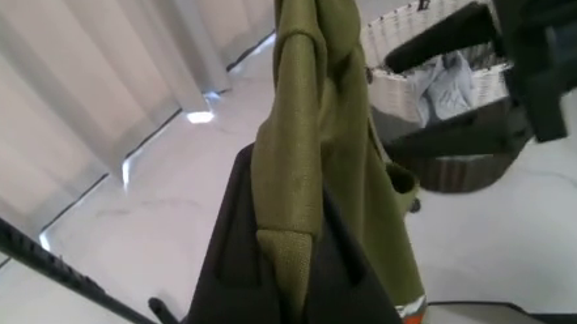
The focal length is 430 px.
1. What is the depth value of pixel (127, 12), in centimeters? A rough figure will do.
About 131 centimeters
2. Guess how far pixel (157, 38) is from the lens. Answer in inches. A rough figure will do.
About 55 inches
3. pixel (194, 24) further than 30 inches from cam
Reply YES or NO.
YES
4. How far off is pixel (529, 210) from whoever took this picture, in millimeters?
About 1207 millimeters
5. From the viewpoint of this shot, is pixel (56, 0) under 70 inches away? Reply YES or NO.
YES
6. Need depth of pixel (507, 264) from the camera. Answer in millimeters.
About 1136 millimeters
